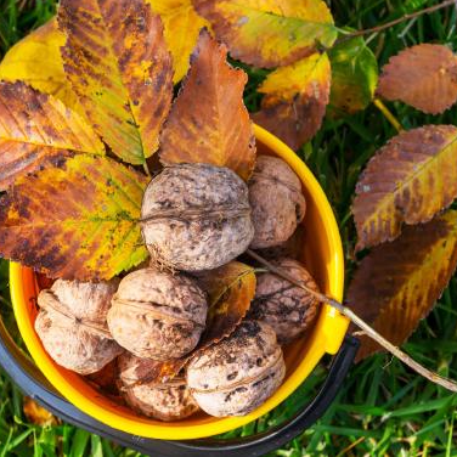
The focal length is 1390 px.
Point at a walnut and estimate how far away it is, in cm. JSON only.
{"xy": [196, 216], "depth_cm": 46.6}
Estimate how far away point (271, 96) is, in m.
0.55
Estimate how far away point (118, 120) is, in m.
0.49
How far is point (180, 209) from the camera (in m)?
0.47
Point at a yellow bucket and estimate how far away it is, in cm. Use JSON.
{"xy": [294, 354], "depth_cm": 52.7}
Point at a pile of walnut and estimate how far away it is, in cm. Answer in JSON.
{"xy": [179, 302], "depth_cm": 47.5}
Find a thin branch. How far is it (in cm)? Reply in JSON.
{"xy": [418, 366], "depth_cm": 45.8}
